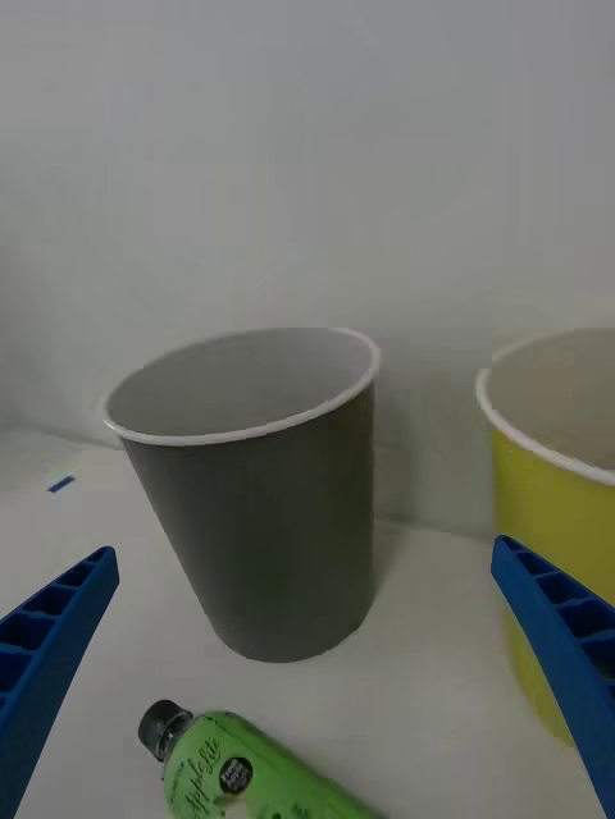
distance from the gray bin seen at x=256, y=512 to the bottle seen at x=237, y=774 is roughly 14 cm
